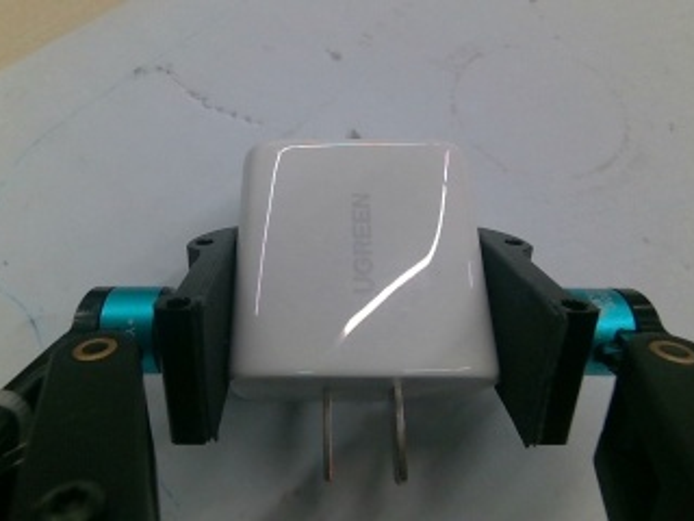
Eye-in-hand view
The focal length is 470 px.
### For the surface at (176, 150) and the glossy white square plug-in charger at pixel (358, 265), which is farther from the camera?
The surface at (176, 150)

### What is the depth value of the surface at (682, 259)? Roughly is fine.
Approximately 12 centimeters

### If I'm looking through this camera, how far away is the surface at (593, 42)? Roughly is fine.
Approximately 15 centimeters

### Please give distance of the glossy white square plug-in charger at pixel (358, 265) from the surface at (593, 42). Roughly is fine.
Approximately 12 centimeters

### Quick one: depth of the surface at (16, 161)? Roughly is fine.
Approximately 12 centimeters

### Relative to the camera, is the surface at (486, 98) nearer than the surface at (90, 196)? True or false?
False

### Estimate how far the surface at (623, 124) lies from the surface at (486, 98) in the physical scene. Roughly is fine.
Approximately 4 centimeters

